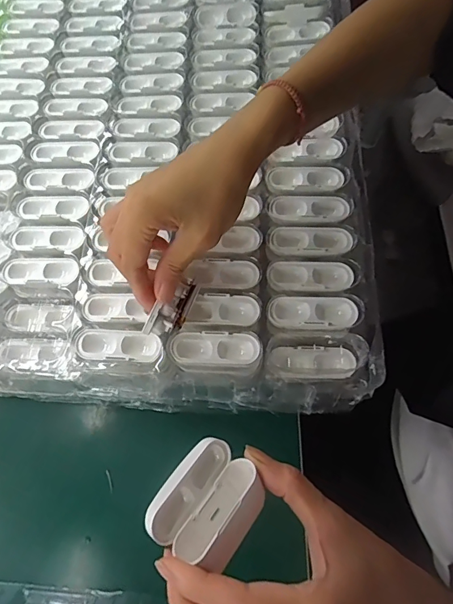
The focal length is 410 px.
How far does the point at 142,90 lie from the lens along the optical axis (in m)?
0.406

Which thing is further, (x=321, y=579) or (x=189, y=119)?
(x=189, y=119)

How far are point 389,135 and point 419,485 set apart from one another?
97.9cm

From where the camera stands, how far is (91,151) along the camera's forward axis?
38.2 centimetres

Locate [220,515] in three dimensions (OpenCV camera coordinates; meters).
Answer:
(-0.005, 0.128, 0.259)

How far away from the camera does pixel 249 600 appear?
8.42 inches

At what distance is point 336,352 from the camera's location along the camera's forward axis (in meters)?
0.332

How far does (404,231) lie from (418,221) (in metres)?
0.045

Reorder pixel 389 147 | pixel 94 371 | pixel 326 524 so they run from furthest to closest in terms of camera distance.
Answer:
pixel 389 147 > pixel 94 371 > pixel 326 524

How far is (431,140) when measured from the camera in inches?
41.15

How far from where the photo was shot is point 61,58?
43.3 cm

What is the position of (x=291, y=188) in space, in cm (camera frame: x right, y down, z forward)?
(5.6, -10.1, 36.1)

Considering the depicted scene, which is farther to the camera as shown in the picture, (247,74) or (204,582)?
(247,74)

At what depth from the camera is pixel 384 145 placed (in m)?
1.144

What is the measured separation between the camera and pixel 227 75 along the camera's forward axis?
413 mm

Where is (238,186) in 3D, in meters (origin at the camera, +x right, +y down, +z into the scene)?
(0.007, -0.075, 0.260)

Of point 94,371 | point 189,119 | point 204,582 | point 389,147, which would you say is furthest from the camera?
point 389,147

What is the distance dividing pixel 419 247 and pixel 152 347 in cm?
108.0

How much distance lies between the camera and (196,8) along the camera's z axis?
0.443m

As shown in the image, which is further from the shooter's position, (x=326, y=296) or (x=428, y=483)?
(x=428, y=483)

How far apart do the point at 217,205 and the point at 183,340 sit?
113 millimetres

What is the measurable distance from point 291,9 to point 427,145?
760 millimetres

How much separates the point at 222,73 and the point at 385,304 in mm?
917
